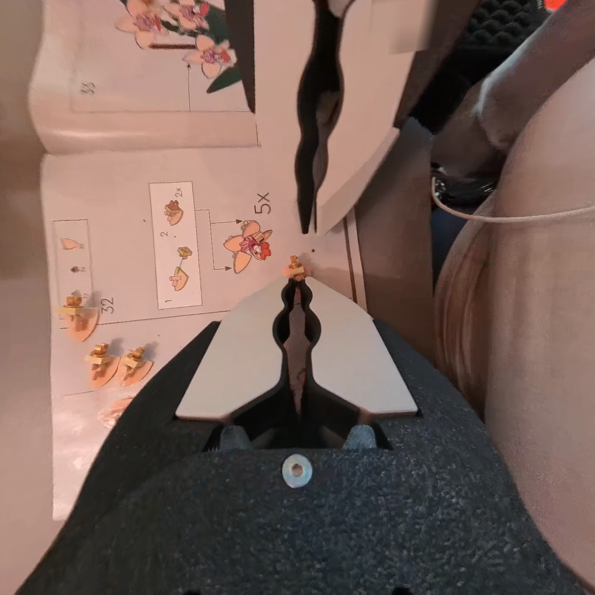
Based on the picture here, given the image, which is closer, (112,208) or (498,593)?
(498,593)

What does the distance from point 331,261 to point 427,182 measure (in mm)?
85

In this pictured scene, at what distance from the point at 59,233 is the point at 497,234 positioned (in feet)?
0.777

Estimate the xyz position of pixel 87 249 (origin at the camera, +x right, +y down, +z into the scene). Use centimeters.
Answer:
(-11.9, -2.7, 14.1)

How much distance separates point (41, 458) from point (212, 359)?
13.4cm

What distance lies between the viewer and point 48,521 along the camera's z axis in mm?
128

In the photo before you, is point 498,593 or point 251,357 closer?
point 498,593

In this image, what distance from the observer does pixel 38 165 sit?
143 millimetres

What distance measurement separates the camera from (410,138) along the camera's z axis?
0.167 meters

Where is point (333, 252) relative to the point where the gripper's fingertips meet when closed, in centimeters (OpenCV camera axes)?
(2.2, -1.9, 1.1)

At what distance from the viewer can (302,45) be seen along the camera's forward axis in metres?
0.091

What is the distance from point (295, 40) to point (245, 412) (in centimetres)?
12.7

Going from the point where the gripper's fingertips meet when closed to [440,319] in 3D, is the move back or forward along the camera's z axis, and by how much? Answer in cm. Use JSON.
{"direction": "forward", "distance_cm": 4.1}

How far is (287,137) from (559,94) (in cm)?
12.7

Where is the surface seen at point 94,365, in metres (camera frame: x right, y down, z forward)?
(-0.105, 0.035, 0.129)

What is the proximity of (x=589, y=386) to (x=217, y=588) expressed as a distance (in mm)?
139

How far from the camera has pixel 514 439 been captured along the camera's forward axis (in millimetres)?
117

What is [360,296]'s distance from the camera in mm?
154

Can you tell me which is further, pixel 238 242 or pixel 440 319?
pixel 440 319

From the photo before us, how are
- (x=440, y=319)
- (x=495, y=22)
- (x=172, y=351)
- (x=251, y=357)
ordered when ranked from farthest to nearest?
(x=495, y=22)
(x=440, y=319)
(x=172, y=351)
(x=251, y=357)

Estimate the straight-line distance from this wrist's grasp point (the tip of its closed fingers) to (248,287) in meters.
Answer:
0.030

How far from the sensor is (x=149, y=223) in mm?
146

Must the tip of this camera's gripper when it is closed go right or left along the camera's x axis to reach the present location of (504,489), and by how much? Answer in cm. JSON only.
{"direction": "right", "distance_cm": 4.1}

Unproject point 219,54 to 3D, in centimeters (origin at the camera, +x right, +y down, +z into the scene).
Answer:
(-5.0, -15.5, 15.9)

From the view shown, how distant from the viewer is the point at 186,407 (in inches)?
2.59

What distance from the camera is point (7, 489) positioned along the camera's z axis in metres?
0.127

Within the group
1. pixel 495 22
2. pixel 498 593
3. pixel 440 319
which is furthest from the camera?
pixel 495 22
